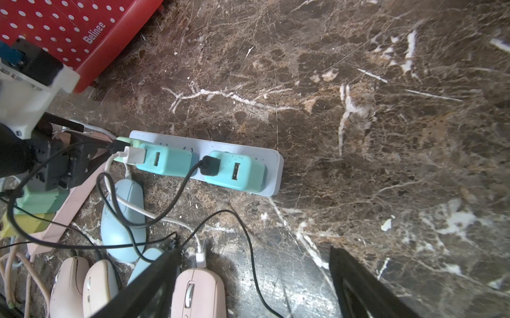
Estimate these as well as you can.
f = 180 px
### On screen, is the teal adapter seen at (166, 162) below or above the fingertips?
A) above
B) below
A

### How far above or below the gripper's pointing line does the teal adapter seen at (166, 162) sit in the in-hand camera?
0.010 metres up.

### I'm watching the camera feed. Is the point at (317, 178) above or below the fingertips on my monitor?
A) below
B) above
B

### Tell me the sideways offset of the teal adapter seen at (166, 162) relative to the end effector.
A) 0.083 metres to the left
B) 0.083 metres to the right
A

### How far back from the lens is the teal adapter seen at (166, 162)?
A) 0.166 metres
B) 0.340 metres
A

